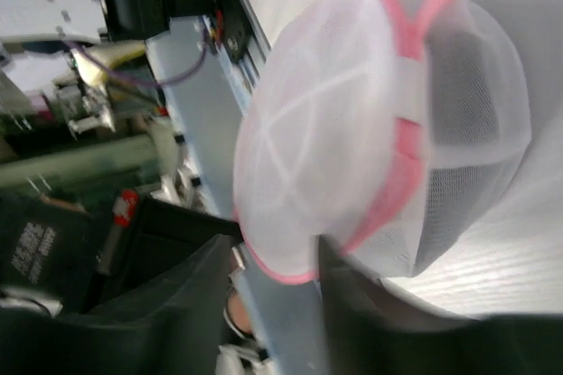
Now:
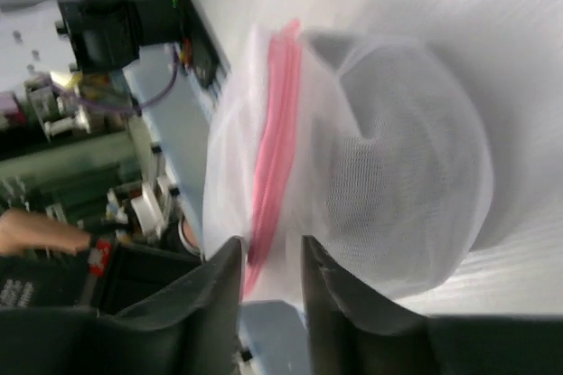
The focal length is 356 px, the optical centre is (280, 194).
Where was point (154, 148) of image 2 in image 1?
[177, 137]
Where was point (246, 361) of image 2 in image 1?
[262, 361]
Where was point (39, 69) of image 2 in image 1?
[69, 32]
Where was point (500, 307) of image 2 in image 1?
out of view
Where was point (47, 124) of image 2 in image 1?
[73, 122]
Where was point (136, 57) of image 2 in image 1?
[167, 28]
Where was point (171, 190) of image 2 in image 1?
[192, 179]
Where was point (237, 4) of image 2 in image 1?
out of view
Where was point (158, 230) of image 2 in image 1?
hidden
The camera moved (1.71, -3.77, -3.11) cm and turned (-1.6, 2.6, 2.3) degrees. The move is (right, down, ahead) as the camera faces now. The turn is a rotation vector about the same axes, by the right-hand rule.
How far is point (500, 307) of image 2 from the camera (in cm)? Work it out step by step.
Match in image 1: out of view, so can't triangulate
Estimated depth ≈ 21.0 cm
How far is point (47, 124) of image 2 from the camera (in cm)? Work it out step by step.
Match in image 1: (73, 122)
Lens distortion: small
With the camera's turn undone = (73, 122) rotated by (1.6, -2.6, -2.3) degrees = (46, 118)
Shift in y = 118 - 124 = -6 px, too small to triangulate
Estimated depth ≈ 324.6 cm
